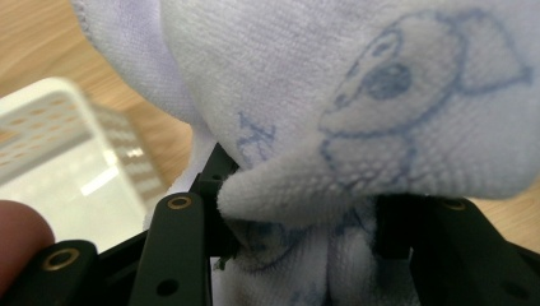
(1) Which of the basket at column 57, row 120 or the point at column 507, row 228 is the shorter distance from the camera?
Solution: the basket at column 57, row 120
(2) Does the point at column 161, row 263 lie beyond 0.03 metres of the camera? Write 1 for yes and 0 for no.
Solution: 1
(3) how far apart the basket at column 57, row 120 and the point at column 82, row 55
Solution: 0.078 metres
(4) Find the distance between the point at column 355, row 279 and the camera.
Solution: 0.076 metres
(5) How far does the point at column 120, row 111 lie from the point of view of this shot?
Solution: 0.257 metres
